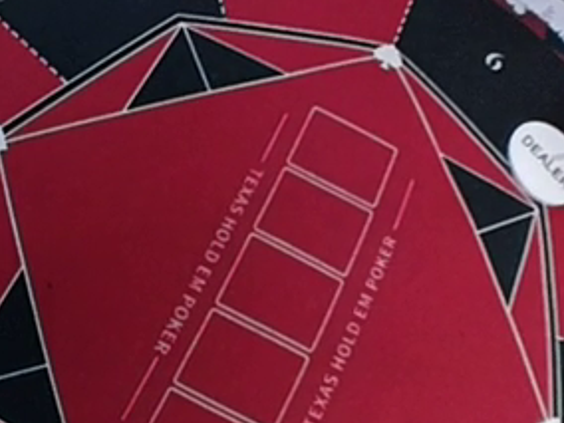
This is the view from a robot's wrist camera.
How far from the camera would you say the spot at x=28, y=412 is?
0.241 meters.

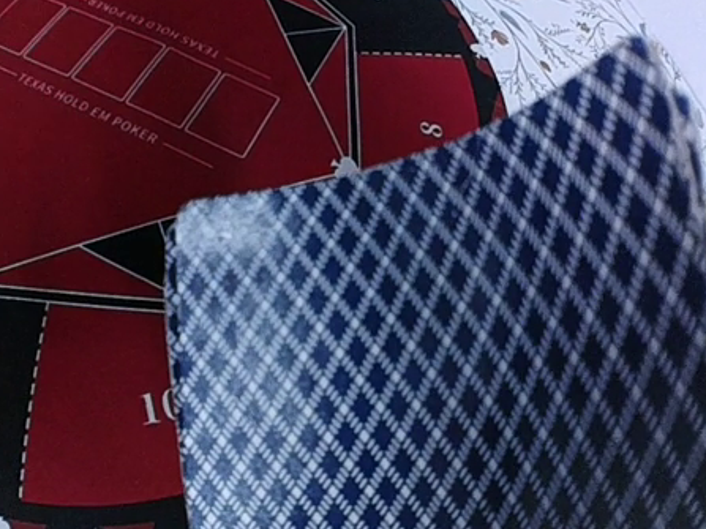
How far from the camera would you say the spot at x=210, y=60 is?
0.283 meters.

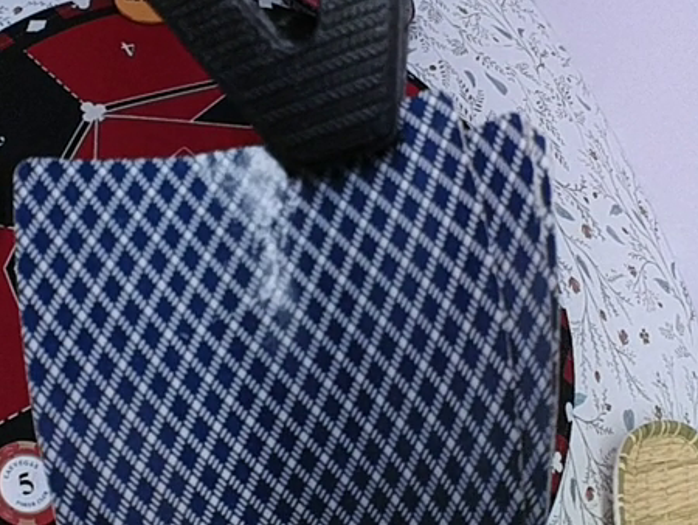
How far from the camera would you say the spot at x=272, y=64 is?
0.062 meters.

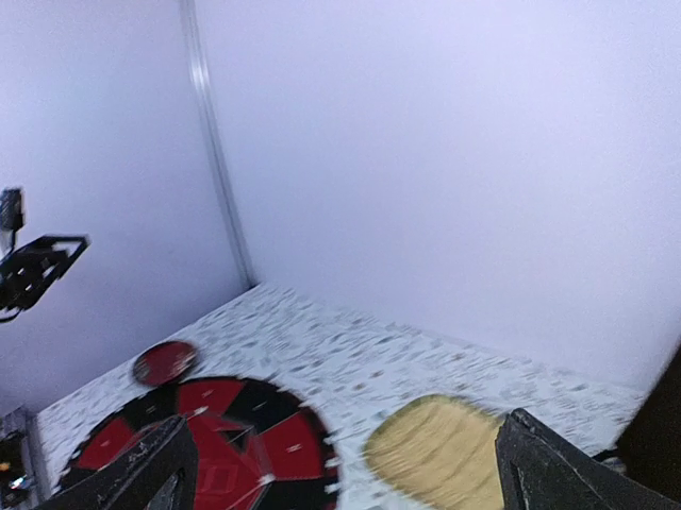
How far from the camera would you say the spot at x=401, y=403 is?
0.514 meters.

